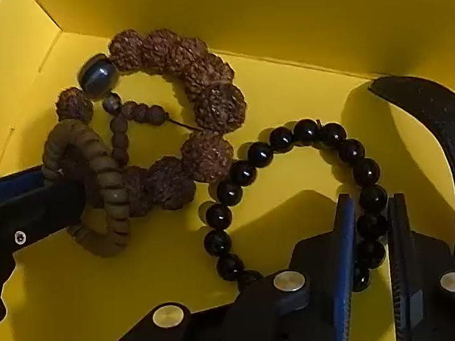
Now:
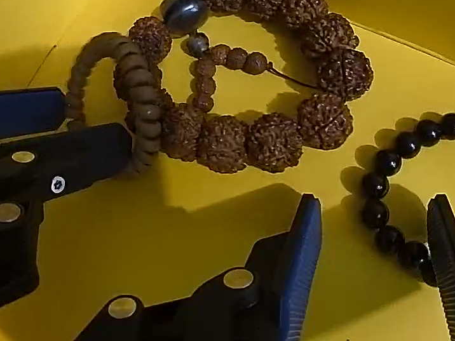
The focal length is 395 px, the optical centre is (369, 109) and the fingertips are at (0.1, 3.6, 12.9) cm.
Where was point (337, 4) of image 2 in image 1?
[220, 40]
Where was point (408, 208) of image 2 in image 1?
[289, 224]
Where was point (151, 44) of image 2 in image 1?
[73, 112]
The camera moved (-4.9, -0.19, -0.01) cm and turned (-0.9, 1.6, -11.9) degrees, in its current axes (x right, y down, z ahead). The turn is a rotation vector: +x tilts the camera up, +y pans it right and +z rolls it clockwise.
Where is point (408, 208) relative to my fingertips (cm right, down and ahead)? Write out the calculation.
In image 1: (289, 224)
Lens distortion: small
Corrected for the turn = (289, 224) rotated by (0.9, -1.6, 11.9) degrees = (256, 198)
Shift in x = 256 - 408 = -152 px
Pixels from centre = 256 - 369 = -113 px
Depth = (focal length * move right - pixels from centre * move ahead) / shift = (395 * (-4.9) - (-113) * (-0.01)) / (-152) = (-1935.5 - 1.13) / (-152) = -1936.63 / (-152) = 12.7 cm
Right of the camera = (x - centre x) * depth / focal length = (408 - 369) * 12.7 / 395 = 1.3 cm
Down from the camera = (y - centre y) * depth / focal length = (208 - 109) * 12.7 / 395 = 3.2 cm
From the fingertips = (right, down, depth) - fingertips = (1.3, 3.2, 12.7) - (0.1, 3.6, 12.9) = (1.2, -0.4, -0.2) cm
Would closing now pinch that exact spot? yes
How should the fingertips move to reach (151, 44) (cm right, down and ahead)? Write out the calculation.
In image 1: (73, 112)
Lens distortion: too large to triangulate
Depth ≈ 14.0 cm
Right of the camera ≈ -8.8 cm
Down from the camera ≈ -2.6 cm
From the fingertips = (right, down, depth) - fingertips = (-8.8, -2.6, 14.0) - (0.1, 3.6, 12.9) = (-8.9, -6.2, 1.1) cm
Would closing now pinch that exact spot? no
